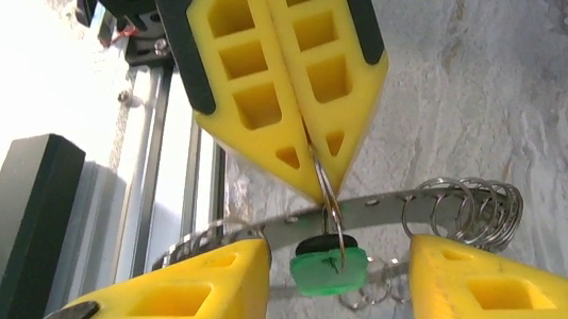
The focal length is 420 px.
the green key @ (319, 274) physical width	19 mm
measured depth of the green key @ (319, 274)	106 mm
